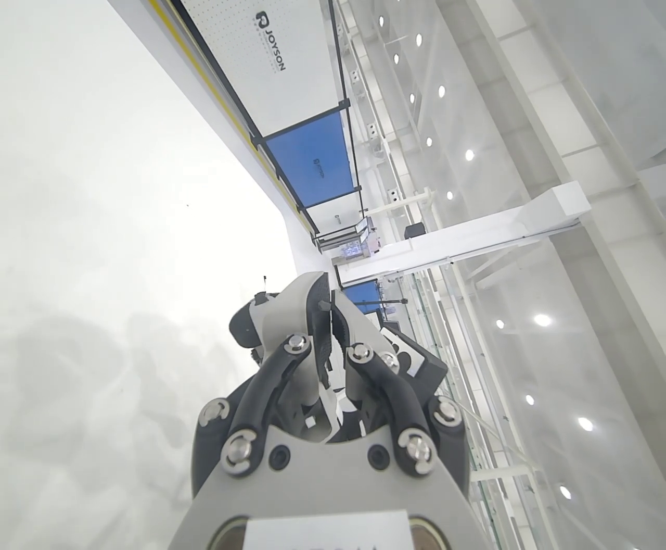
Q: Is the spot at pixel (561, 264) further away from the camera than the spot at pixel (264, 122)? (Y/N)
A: Y.
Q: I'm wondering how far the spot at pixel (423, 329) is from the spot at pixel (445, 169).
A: 10.7 ft.
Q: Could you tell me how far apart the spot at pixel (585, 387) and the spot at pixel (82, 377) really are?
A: 13.3 ft.
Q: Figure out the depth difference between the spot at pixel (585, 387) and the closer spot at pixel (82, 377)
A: 7.8 ft.
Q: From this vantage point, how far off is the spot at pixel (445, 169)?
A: 14.1 ft.
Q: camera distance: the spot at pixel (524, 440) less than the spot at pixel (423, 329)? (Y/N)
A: Y.
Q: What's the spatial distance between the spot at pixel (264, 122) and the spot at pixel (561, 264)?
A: 11.5 ft.
